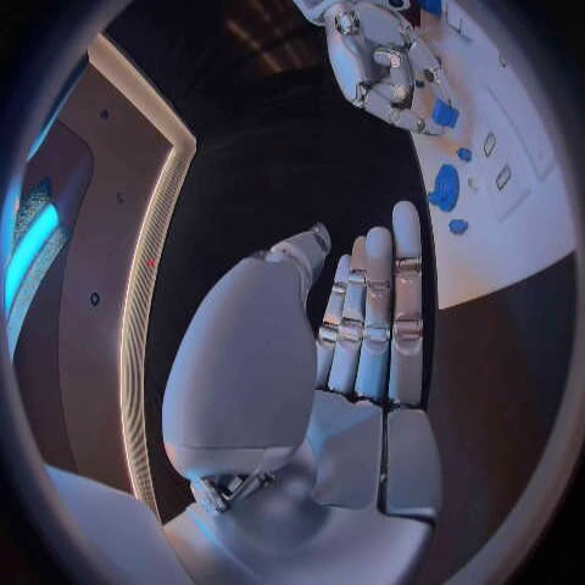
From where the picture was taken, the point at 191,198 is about 113.0 cm away.
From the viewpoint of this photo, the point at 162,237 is 112.4 cm away.
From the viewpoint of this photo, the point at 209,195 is 105.4 cm away.
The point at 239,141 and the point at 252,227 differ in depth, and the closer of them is the point at 252,227.
